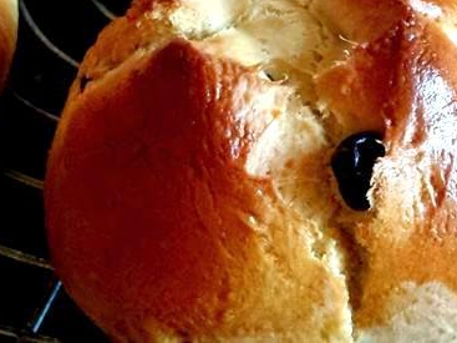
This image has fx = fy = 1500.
the dark raisin at [356, 167] camera distance - 26 centimeters.
the point at [227, 129] depth value - 26 centimeters.
the point at [275, 188] observed depth - 26 centimeters.
dist the point at [166, 140] to the point at [275, 188] - 2 centimeters.
